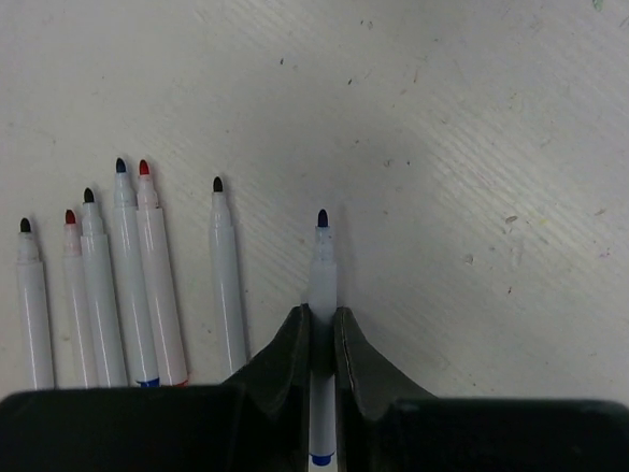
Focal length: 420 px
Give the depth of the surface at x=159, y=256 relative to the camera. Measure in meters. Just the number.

0.157

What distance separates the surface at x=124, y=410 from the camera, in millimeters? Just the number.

34

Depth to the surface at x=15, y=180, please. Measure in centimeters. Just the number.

16.7

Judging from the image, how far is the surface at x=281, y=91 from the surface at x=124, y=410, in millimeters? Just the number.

127

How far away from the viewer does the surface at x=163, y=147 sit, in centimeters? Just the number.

15.4

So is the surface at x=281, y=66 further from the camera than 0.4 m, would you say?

no

